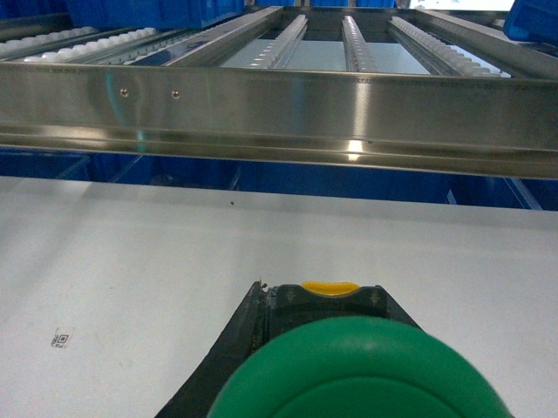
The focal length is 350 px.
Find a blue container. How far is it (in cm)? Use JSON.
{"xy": [161, 16], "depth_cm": 80.0}
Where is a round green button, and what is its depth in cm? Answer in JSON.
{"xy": [350, 366], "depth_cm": 6.6}
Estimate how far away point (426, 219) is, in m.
0.441
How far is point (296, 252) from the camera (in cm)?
39.9
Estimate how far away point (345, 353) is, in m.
0.067
